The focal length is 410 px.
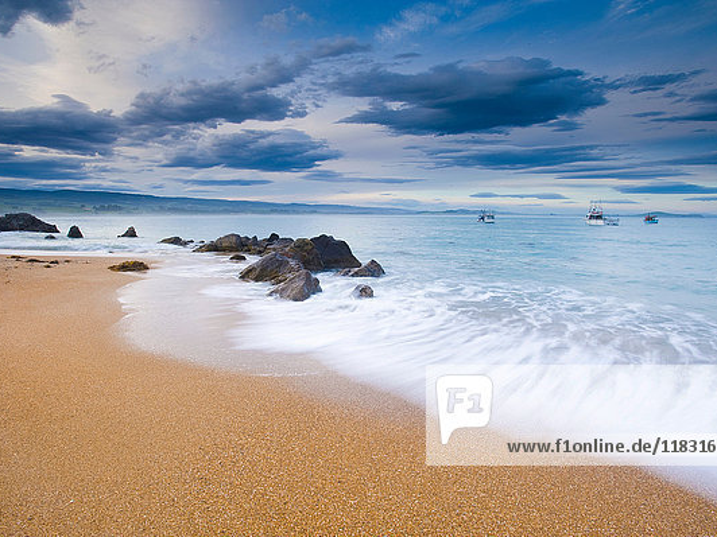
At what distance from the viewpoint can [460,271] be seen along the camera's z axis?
55.3 feet

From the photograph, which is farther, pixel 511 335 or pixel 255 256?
pixel 255 256

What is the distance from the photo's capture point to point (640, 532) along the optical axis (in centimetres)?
253

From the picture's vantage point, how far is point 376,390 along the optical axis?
15.2ft

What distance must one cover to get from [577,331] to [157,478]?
729cm

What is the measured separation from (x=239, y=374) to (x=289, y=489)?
2.35 meters

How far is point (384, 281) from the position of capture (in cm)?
1349

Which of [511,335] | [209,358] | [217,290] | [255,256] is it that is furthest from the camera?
[255,256]

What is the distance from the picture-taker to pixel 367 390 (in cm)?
461

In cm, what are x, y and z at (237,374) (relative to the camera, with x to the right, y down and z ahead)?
(-145, 128, 486)

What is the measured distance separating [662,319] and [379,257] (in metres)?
14.6

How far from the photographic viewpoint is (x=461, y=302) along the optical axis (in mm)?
10242

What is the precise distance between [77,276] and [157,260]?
6.60 meters

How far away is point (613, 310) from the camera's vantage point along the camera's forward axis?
31.7 feet

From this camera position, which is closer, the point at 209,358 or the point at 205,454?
the point at 205,454

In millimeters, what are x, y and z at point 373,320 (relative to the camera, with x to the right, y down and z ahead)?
(302, 1051, 8165)

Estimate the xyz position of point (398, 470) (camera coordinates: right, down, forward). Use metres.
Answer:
(0.29, 1.48, 3.01)

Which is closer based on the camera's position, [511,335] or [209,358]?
[209,358]

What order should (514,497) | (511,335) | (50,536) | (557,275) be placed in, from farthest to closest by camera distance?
(557,275) > (511,335) > (514,497) > (50,536)

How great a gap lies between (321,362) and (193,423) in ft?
7.24

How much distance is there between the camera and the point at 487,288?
41.0 feet

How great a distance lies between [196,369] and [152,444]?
1.82 m

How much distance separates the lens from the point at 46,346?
5416mm
